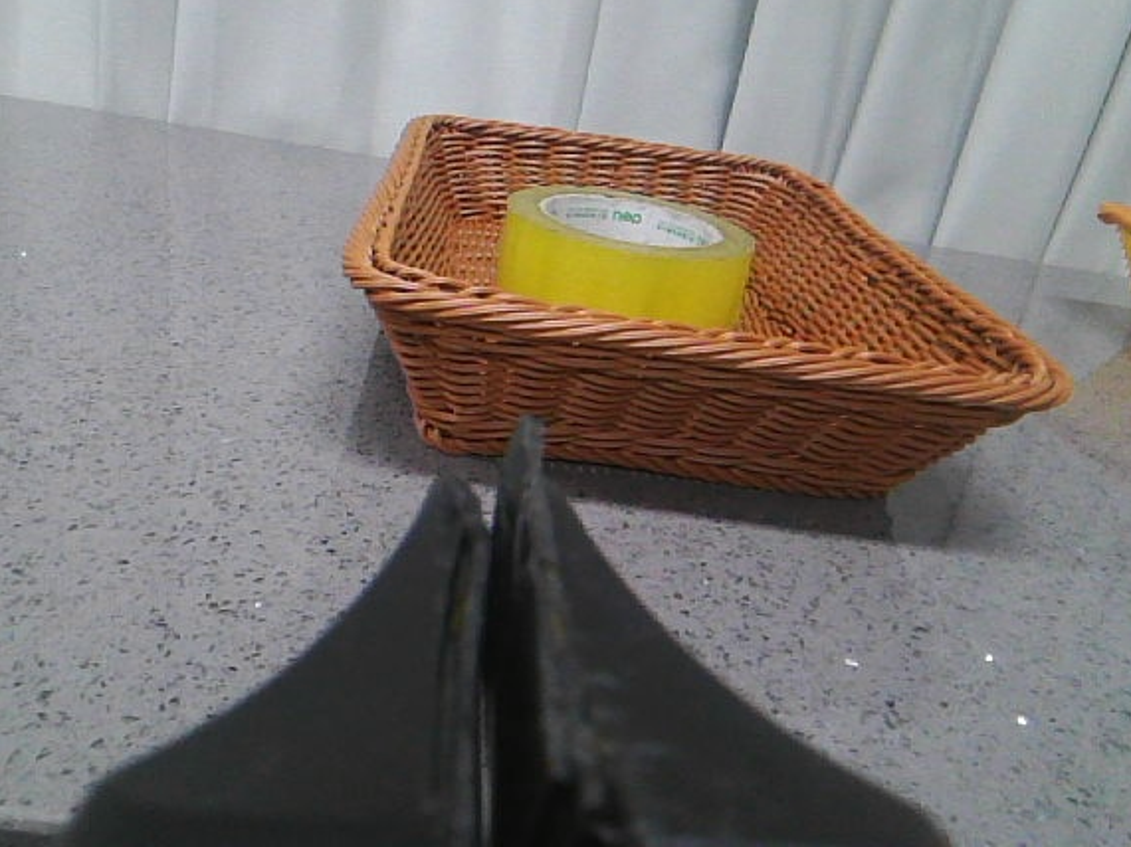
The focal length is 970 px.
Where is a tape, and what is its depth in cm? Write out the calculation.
Location: (615, 252)
Endpoints: (503, 233), (747, 274)
Apparent size = √((747 - 503)² + (274 - 233)²) = 247 px
Real size ≈ 10.5 cm
Distance from the camera = focal length · real size / apparent size = 970 · 10.5 / 247 = 41.2 cm
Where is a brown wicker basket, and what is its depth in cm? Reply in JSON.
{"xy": [862, 371], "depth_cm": 29.4}
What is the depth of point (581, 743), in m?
0.060
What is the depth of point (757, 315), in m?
0.506
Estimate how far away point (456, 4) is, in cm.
73.2
